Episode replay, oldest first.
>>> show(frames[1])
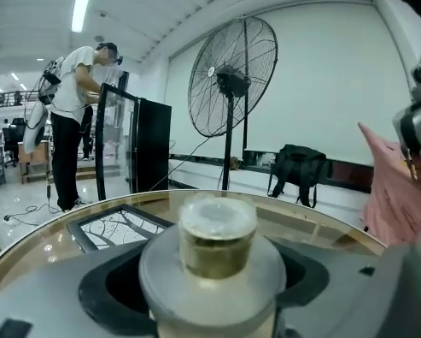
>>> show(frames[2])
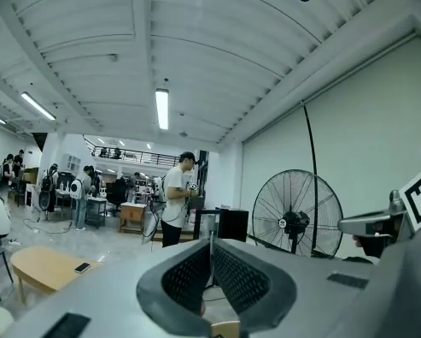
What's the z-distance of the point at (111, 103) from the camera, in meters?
2.23 m
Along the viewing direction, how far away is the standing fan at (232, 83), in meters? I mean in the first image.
0.71 m
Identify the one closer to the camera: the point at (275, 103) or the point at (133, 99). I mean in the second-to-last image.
the point at (133, 99)
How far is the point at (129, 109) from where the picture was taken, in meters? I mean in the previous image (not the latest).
0.99 m
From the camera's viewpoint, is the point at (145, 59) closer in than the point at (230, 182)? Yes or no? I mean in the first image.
no
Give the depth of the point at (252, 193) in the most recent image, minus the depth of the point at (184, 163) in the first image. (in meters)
0.59 m
